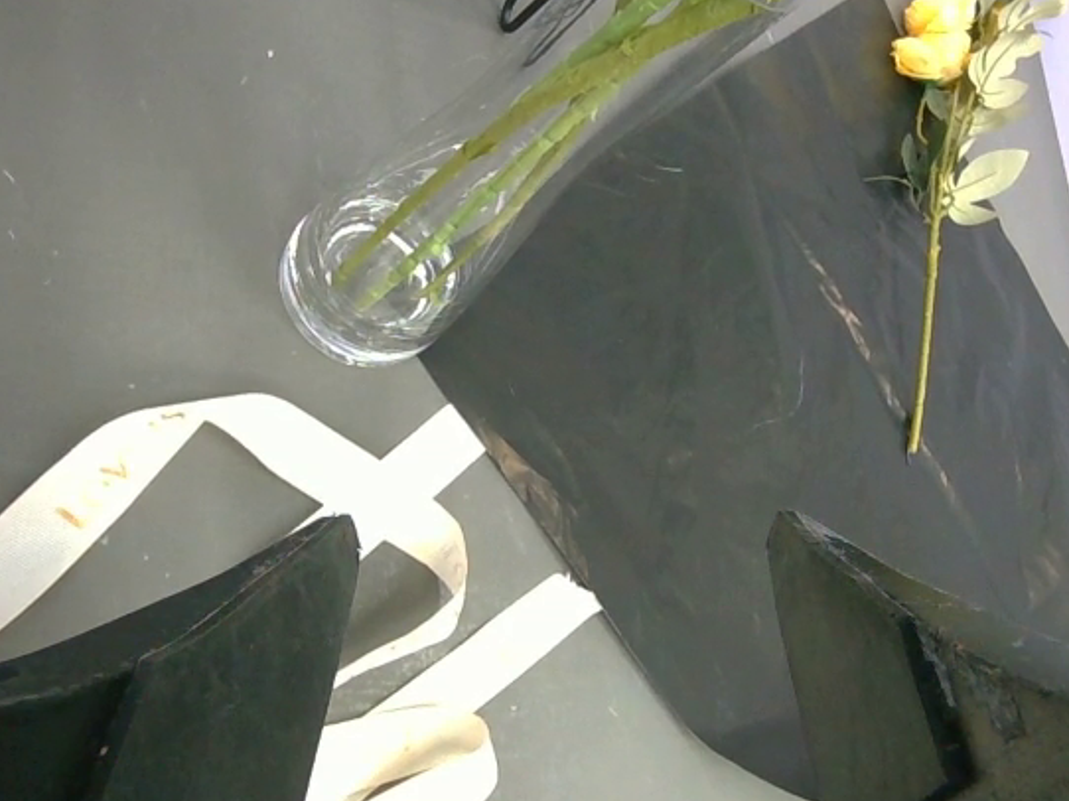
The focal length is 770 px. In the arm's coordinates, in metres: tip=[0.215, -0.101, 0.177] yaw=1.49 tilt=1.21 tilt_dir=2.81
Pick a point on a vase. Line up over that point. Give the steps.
Vase: pixel (371, 314)
Going straight down, the gripper lands at: (314, 583)
Offset right in the image ≈ 0.004 m
Offset up in the image ≈ 0.097 m
Image right, in the arm's axes = (cos(yaw), sin(yaw)) = (cos(1.49), sin(1.49)) = (0.081, 0.997)
Image up, in the arm's axes = (-sin(yaw), cos(yaw)) = (-0.997, 0.081)
Move = offset right * image right + offset up * image up = 0.004 * (0.081, 0.997) + 0.097 * (-0.997, 0.081) = (-0.096, 0.012) m
Goal = tip + move = (0.215, -0.101) + (-0.096, 0.012) = (0.119, -0.089) m
Distance to move = sqrt((-0.096)^2 + 0.012^2) = 0.097 m
Lined up before the move (within 0.02 m)? 0.097 >= 0.02, so no
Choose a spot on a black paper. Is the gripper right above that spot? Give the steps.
Black paper: pixel (687, 362)
Going straight down, the gripper lands at: (314, 583)
Offset right in the image ≈ 0.185 m
Offset up in the image ≈ 0.122 m
Image right, in the arm's axes = (cos(yaw), sin(yaw)) = (cos(1.49), sin(1.49)) = (0.081, 0.997)
Image up, in the arm's axes = (-sin(yaw), cos(yaw)) = (-0.997, 0.081)
Move = offset right * image right + offset up * image up = 0.185 * (0.081, 0.997) + 0.122 * (-0.997, 0.081) = (-0.107, 0.194) m
Goal = tip + move = (0.215, -0.101) + (-0.107, 0.194) = (0.108, 0.093) m
Distance to move = sqrt((-0.107)^2 + 0.194^2) = 0.222 m
Lined up (within 0.02 m)? 0.222 >= 0.02, so no
